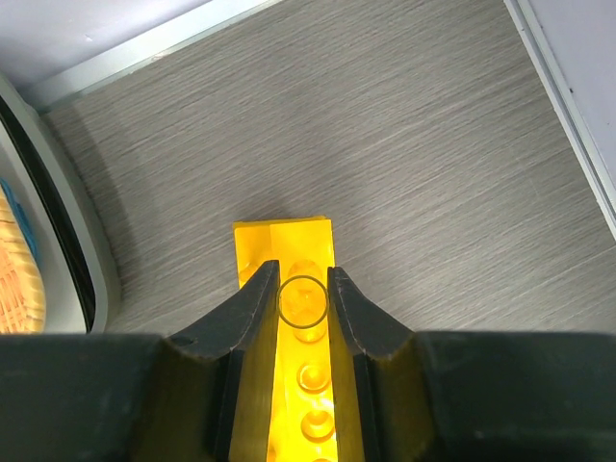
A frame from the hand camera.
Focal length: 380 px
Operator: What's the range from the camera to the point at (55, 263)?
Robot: 28.6 cm.
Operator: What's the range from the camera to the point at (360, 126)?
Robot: 32.6 cm.
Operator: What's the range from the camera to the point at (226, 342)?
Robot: 7.4 cm.
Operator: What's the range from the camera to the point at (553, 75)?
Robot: 34.0 cm.
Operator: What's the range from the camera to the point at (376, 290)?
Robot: 32.8 cm.
